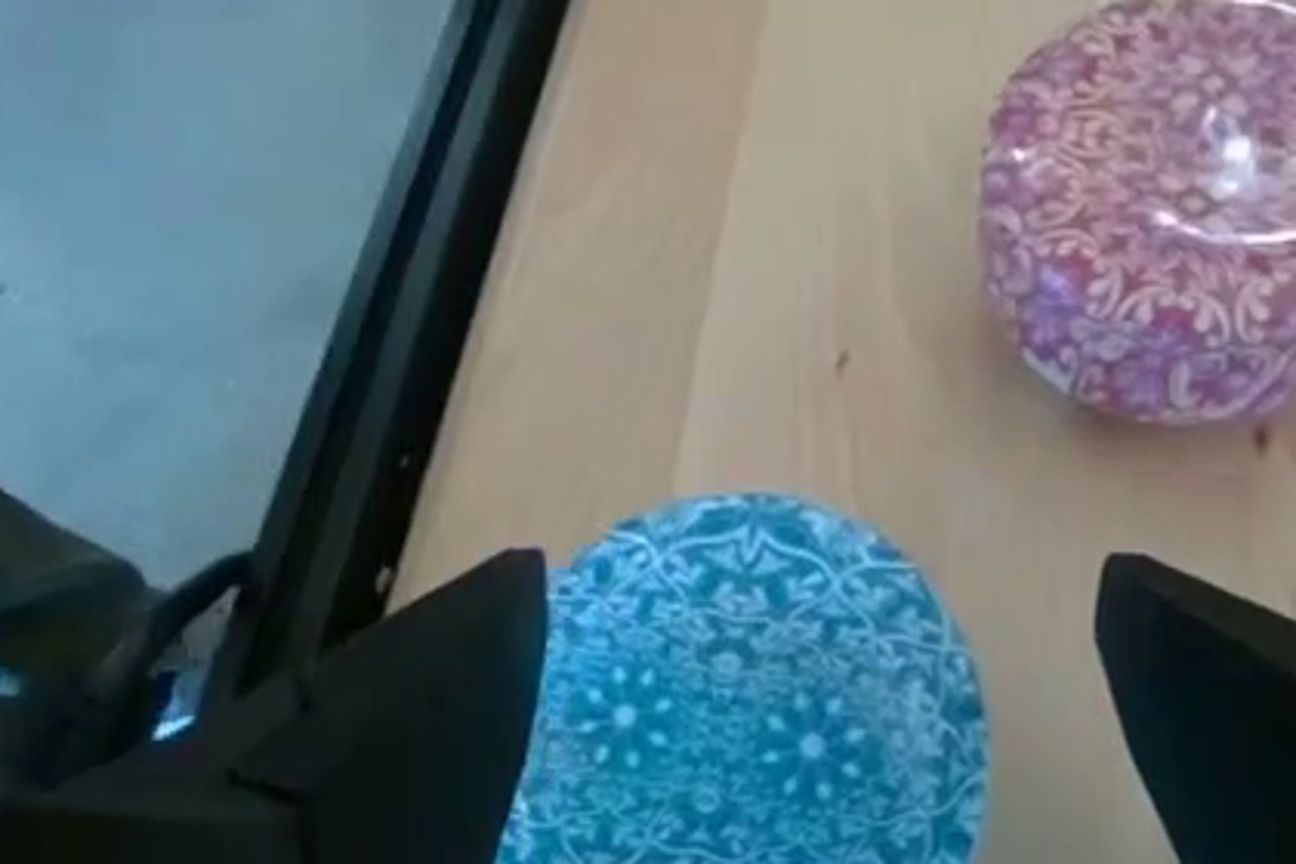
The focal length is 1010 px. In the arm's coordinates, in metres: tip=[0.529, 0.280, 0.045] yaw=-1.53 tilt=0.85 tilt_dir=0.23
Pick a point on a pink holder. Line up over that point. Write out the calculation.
Pink holder: pixel (1217, 199)
Spot straight below the gripper: (845, 620)
Error right in the picture: about 0.052 m
Error up in the picture: about 0.056 m
Picture right, in the arm's axes = (cos(yaw), sin(yaw)) = (cos(-1.53), sin(-1.53)) = (0.041, -0.999)
Picture up, in the arm's axes = (-sin(yaw), cos(yaw)) = (0.999, 0.041)
Move = error right * picture right + error up * picture up = 0.052 * (0.041, -0.999) + 0.056 * (0.999, 0.041) = (0.058, -0.050) m
Goal = tip + move = (0.529, 0.280) + (0.058, -0.050) = (0.587, 0.230) m
Distance to move = sqrt(0.058^2 + (-0.050)^2) = 0.077 m
Already lined up (within 0.02 m)? 0.077 >= 0.02, so no
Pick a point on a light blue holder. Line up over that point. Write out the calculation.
Light blue holder: pixel (742, 732)
Spot straight below the gripper: (845, 620)
Error right in the picture: about -0.013 m
Error up in the picture: about -0.012 m
Picture right, in the arm's axes = (cos(yaw), sin(yaw)) = (cos(-1.53), sin(-1.53)) = (0.041, -0.999)
Picture up, in the arm's axes = (-sin(yaw), cos(yaw)) = (0.999, 0.041)
Move = error right * picture right + error up * picture up = -0.013 * (0.041, -0.999) + (-0.012) * (0.999, 0.041) = (-0.013, 0.012) m
Goal = tip + move = (0.529, 0.280) + (-0.013, 0.012) = (0.516, 0.292) m
Distance to move = sqrt((-0.013)^2 + 0.012^2) = 0.018 m
Already lined up (within 0.02 m)? 0.018 < 0.02, so yes
